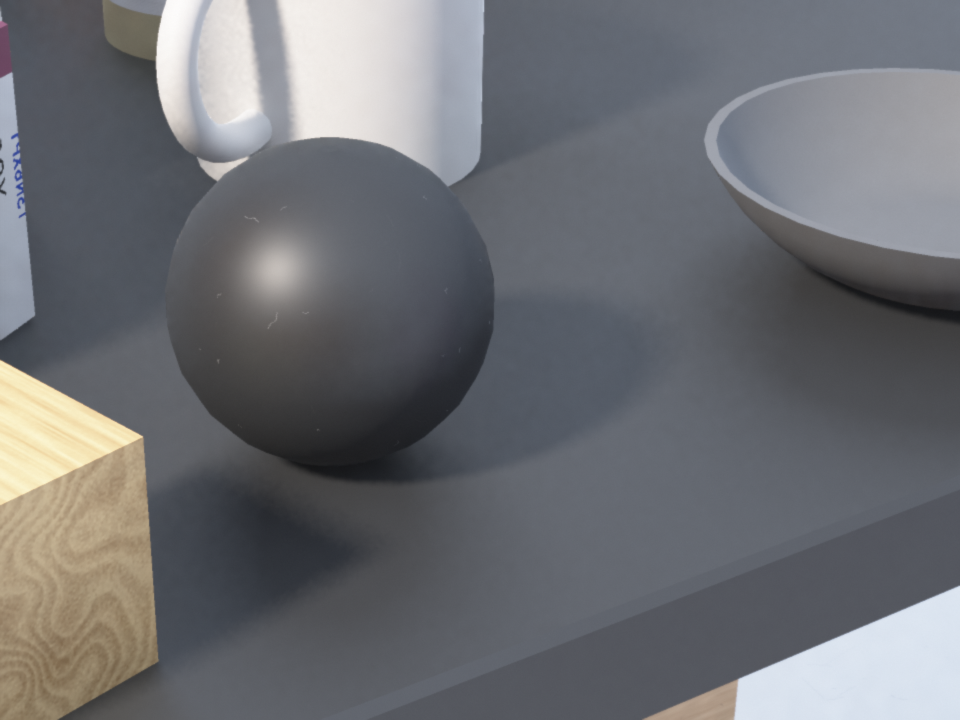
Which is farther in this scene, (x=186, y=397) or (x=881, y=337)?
(x=881, y=337)

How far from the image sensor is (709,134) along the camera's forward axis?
50.8 cm

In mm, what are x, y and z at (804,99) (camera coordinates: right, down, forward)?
(87, -70, 543)

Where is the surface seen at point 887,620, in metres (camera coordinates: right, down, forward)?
(0.384, 0.245, 1.900)

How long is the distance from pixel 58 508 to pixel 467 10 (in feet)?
0.799

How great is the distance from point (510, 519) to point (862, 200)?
180mm

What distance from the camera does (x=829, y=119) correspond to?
1.790ft

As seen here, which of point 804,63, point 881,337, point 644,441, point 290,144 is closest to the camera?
point 290,144

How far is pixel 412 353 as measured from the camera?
384 millimetres

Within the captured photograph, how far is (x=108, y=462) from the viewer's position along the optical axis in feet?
1.090

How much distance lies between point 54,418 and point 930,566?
0.189 m

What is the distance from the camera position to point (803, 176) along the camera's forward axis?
534mm

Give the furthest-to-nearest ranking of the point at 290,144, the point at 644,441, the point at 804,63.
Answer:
1. the point at 804,63
2. the point at 644,441
3. the point at 290,144

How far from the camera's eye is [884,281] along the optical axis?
464 millimetres

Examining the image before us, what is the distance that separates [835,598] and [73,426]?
16.2 cm

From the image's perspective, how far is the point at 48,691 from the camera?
13.37 inches

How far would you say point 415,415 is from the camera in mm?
394

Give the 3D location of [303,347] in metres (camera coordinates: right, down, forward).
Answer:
(-0.033, -0.002, 0.379)

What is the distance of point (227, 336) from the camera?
0.383 meters

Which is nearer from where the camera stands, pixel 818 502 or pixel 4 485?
pixel 4 485

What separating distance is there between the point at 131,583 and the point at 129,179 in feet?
0.728

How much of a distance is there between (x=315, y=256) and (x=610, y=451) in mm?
85

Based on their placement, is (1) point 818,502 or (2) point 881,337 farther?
(2) point 881,337
